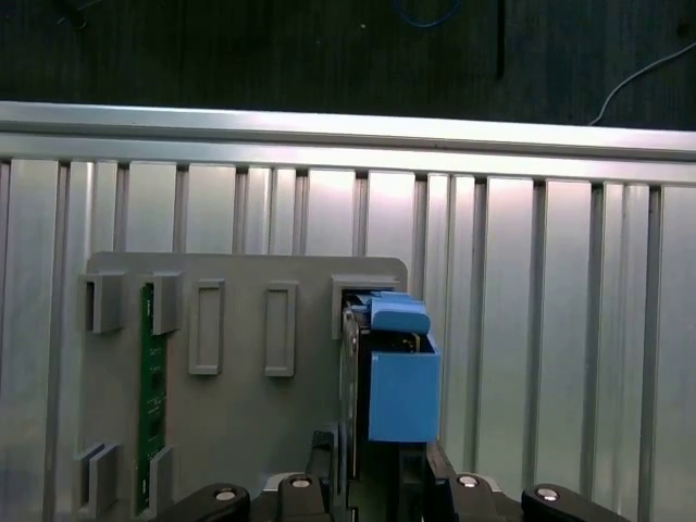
> Depth to point (629, 190), please. Report lengths in centimetres. No need to be exact.
29
> Give me the range from the camera to point (124, 459). Report lengths in centimetres. No need to be exact.
27
> Report the depth value at point (619, 347). Report lengths in centimetres. No need to be exact.
29
